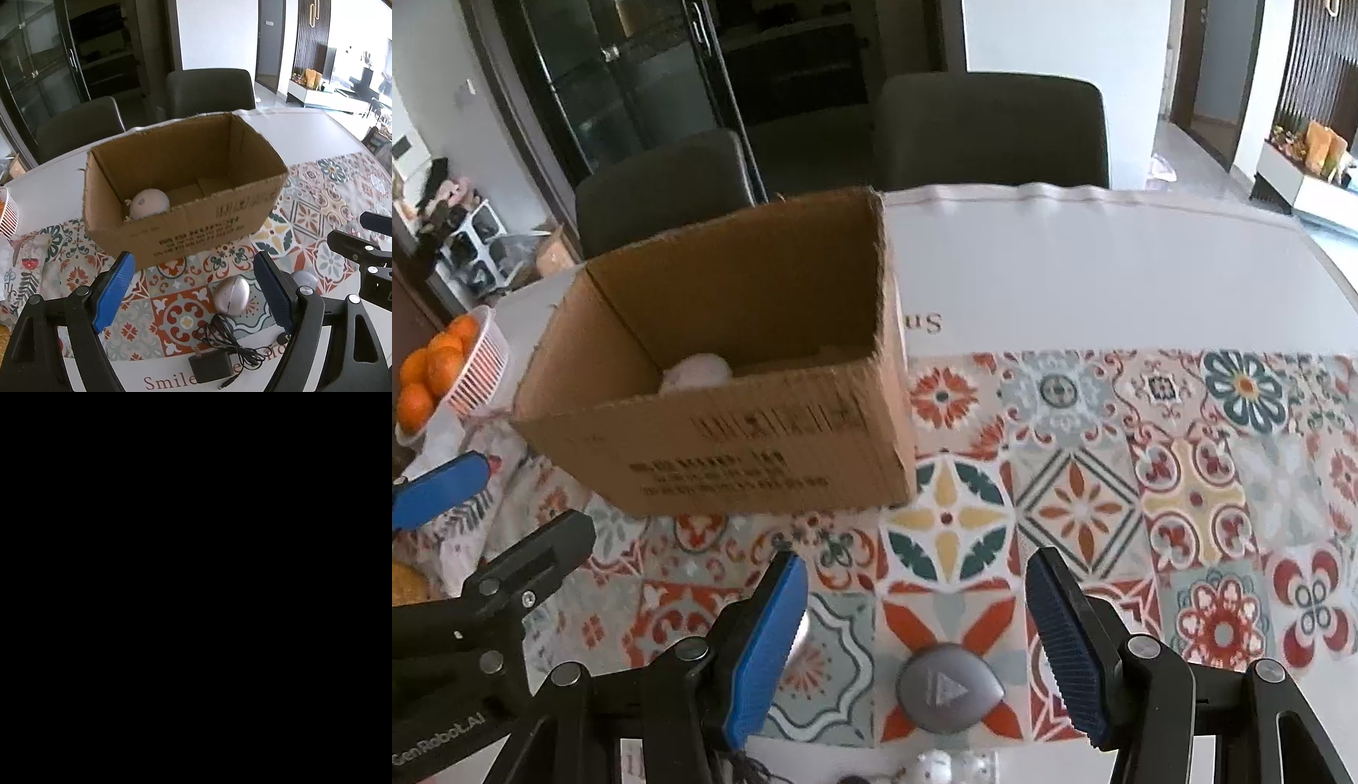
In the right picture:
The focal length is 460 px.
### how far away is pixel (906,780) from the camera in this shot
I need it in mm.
191 mm.

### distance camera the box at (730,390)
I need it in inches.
7.4 in.

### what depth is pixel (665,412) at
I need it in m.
0.199 m.

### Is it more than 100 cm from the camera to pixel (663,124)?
Yep.

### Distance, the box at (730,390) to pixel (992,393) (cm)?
21.7 cm.

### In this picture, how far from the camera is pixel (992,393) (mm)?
343 mm.

